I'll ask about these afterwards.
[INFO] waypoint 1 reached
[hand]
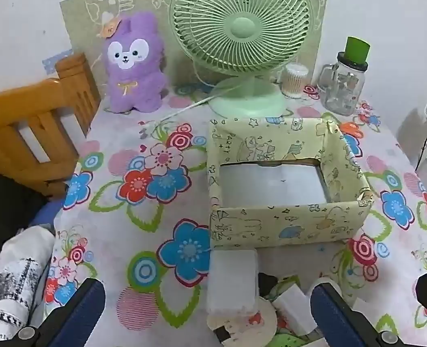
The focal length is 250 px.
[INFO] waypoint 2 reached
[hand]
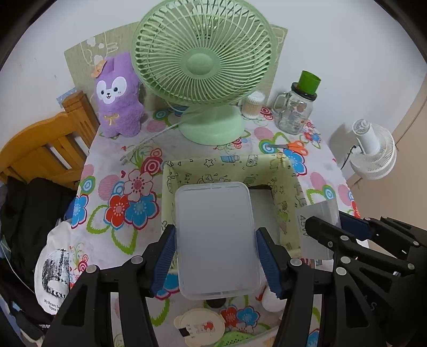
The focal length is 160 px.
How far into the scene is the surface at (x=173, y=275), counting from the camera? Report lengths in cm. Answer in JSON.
{"estimate_cm": 23.8}
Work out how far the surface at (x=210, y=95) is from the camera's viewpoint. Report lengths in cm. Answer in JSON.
{"estimate_cm": 23.2}
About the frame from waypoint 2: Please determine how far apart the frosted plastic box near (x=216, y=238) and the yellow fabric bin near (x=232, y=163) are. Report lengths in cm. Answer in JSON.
{"estimate_cm": 15.1}
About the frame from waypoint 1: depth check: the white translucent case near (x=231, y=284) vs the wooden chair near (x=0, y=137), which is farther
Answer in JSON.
{"estimate": "wooden chair"}
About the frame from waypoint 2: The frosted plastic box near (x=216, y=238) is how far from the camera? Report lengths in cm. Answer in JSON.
{"estimate_cm": 10.9}
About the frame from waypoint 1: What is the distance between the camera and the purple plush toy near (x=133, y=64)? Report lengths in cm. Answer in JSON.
{"estimate_cm": 45.7}
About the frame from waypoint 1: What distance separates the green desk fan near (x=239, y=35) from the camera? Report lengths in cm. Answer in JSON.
{"estimate_cm": 32.4}
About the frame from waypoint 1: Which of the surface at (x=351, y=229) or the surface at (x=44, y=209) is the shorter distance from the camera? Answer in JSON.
{"estimate": "surface at (x=351, y=229)"}
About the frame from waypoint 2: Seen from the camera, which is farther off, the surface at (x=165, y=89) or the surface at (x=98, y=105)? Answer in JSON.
{"estimate": "surface at (x=98, y=105)"}
